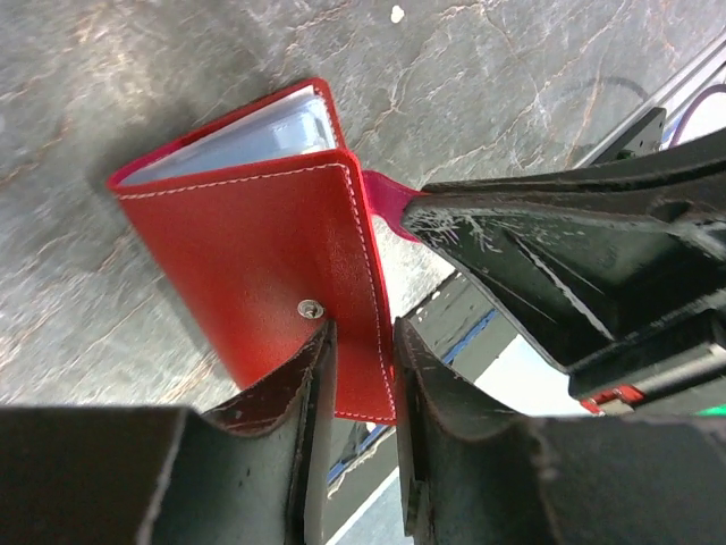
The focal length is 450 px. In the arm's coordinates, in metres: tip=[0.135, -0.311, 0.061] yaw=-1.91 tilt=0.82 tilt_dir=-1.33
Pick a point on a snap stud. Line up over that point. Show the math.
Snap stud: pixel (309, 308)
Going straight down, the gripper lands at: (363, 332)
Offset right in the picture ≈ -0.014 m
Offset up in the picture ≈ 0.011 m
Picture right, in the arm's axes = (cos(yaw), sin(yaw)) = (cos(-1.91), sin(-1.91)) = (-0.333, -0.943)
Picture up, in the arm's axes = (-sin(yaw), cos(yaw)) = (0.943, -0.333)
Move = offset right * picture right + offset up * picture up = -0.014 * (-0.333, -0.943) + 0.011 * (0.943, -0.333) = (0.015, 0.010) m
Target = tip + move = (0.135, -0.311) + (0.015, 0.010) = (0.150, -0.301) m
Distance to move = sqrt(0.015^2 + 0.010^2) = 0.018 m
Lined up before the move (within 0.02 m)? 0.018 < 0.02, so yes
